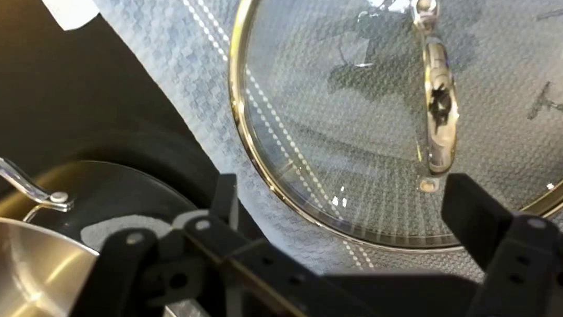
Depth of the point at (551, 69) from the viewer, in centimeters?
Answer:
23.9
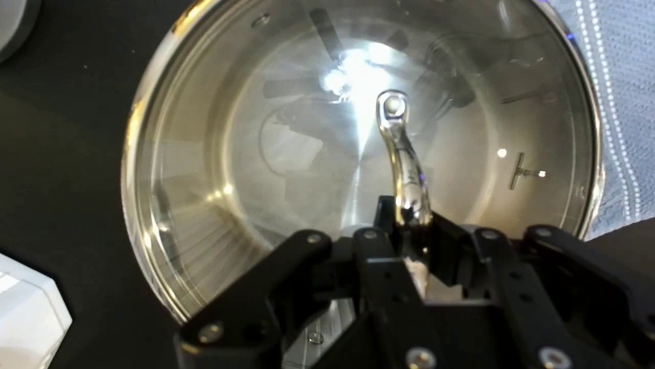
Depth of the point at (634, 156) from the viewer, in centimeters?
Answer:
31.7
